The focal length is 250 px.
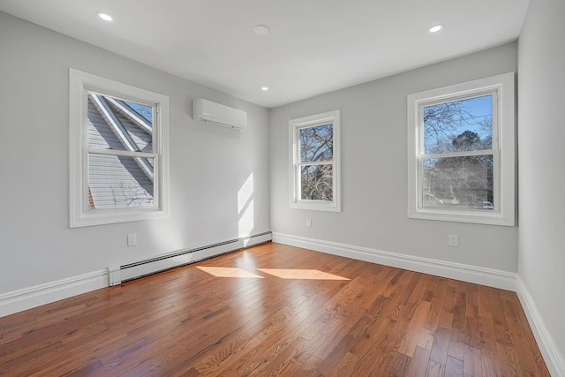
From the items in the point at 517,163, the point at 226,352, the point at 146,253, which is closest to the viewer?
the point at 226,352

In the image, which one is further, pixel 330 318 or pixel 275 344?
pixel 330 318

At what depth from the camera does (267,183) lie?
4660mm

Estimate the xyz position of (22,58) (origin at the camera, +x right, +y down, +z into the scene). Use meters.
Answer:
(-2.25, -1.12, 2.18)

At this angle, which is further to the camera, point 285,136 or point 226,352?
point 285,136

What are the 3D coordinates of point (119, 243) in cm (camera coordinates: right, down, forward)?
(-180, 60, 278)

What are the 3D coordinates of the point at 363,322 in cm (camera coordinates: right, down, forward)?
(63, 105, 197)

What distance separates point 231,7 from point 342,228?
9.82 feet

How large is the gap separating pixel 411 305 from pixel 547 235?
1121 millimetres

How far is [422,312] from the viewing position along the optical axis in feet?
6.93

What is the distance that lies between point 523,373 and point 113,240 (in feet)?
11.5

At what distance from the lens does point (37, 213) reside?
2250mm

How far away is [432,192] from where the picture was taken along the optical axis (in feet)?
10.0

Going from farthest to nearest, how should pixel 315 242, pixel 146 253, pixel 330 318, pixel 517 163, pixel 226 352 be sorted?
pixel 315 242 → pixel 146 253 → pixel 517 163 → pixel 330 318 → pixel 226 352

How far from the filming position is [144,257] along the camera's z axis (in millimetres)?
2979

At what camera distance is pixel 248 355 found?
5.25 ft

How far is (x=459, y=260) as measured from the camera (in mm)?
2811

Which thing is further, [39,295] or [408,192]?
[408,192]

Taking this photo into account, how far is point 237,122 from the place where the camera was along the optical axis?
390cm

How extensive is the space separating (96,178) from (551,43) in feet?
12.6

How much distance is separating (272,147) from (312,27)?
2492mm

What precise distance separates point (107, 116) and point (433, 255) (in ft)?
13.3

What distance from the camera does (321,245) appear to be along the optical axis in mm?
3979
